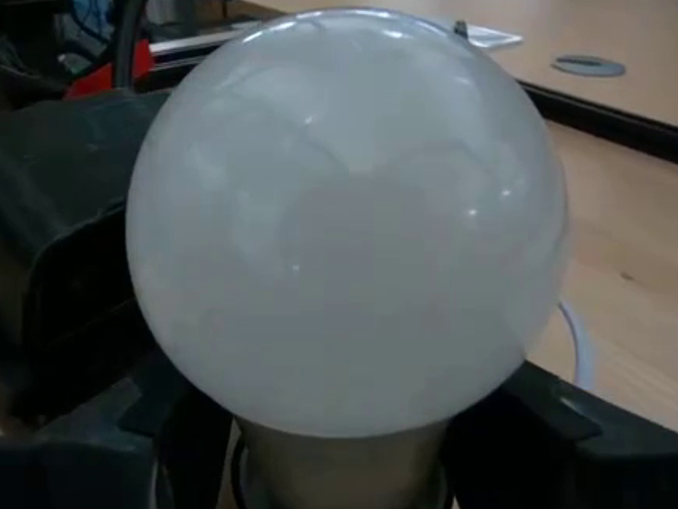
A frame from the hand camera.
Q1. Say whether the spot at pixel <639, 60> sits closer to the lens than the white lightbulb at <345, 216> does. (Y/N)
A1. N

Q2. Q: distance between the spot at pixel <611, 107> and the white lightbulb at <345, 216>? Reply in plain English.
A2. The Euclidean distance from the spot at pixel <611, 107> to the white lightbulb at <345, 216> measures 52 cm.

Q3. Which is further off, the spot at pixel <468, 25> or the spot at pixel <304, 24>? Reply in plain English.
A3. Comparing how far the spot at pixel <468, 25> and the spot at pixel <304, 24> are from the camera, the farther is the spot at pixel <468, 25>.

